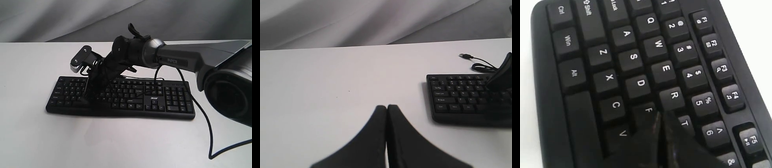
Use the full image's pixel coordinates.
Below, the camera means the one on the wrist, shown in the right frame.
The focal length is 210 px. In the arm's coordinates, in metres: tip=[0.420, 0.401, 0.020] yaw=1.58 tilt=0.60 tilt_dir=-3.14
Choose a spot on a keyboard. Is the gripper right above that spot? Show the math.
Keyboard: at (581, 121)
Going straight down, the gripper lands at: (661, 137)
Error right in the image ≈ -0.050 m
Error up in the image ≈ 0.009 m
Image right, in the arm's axes = (cos(yaw), sin(yaw)) = (cos(1.58), sin(1.58)) = (-0.009, 1.000)
Image up, in the arm's axes = (-sin(yaw), cos(yaw)) = (-1.000, -0.009)
Move = error right * image right + error up * image up = -0.050 * (-0.009, 1.000) + 0.009 * (-1.000, -0.009) = (-0.009, -0.050) m
New position = tip + move = (0.420, 0.401) + (-0.009, -0.050) = (0.411, 0.351) m
Length of the move = sqrt((-0.009)^2 + (-0.050)^2) = 0.051 m
Lined up (within 0.02 m)? 0.051 >= 0.02, so no
